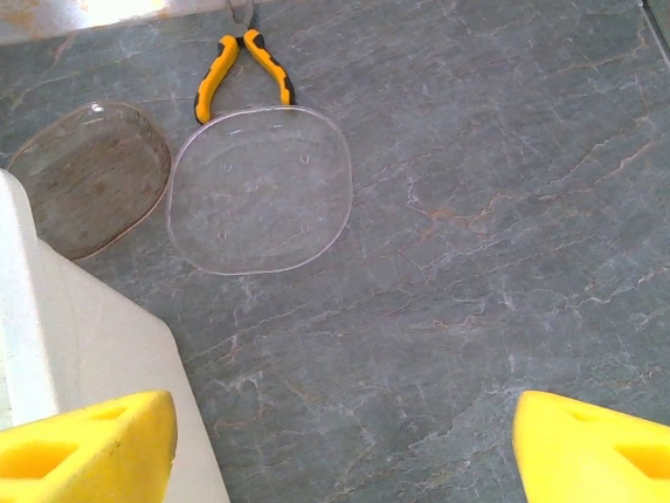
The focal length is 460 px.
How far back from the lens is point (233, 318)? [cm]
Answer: About 33.5 centimetres.
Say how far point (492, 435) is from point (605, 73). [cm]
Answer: About 30.3 centimetres.
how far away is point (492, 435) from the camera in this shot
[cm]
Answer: About 28.3 centimetres.
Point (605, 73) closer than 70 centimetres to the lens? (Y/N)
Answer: Y.
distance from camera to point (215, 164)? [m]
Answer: About 0.387 metres.
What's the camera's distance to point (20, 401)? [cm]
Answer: About 14.6 centimetres.
